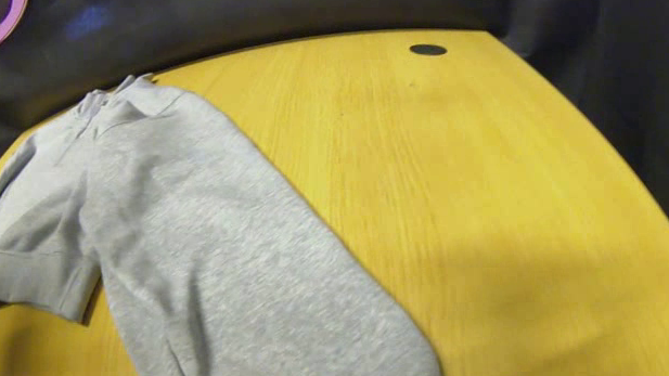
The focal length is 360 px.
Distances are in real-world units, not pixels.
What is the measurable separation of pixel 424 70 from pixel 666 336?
405mm

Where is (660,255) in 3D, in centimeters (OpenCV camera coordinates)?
(22.7, 4.2, 16.1)

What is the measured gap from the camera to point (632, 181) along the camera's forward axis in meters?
0.220

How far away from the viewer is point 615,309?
142 mm

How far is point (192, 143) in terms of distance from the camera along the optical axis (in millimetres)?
326

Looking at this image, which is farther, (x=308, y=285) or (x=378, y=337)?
(x=308, y=285)

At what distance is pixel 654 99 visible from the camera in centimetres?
41.6

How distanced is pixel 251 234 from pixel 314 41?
0.476 meters

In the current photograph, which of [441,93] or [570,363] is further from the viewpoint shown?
[441,93]

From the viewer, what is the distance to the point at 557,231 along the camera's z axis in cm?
19.4

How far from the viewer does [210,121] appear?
1.133 ft

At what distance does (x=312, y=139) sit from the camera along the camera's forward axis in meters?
0.313

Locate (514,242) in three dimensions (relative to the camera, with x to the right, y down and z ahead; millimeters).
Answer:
(111, 36, 193)

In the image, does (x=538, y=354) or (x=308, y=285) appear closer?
(x=538, y=354)

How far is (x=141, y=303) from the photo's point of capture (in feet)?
0.612

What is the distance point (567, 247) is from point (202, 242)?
0.244 metres
